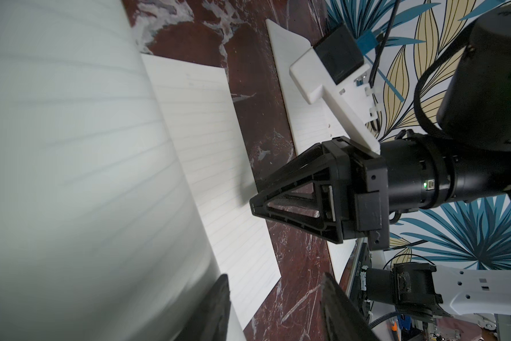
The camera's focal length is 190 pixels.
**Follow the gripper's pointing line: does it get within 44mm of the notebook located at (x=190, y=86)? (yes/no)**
no

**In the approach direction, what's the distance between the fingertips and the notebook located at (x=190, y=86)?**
10.5cm

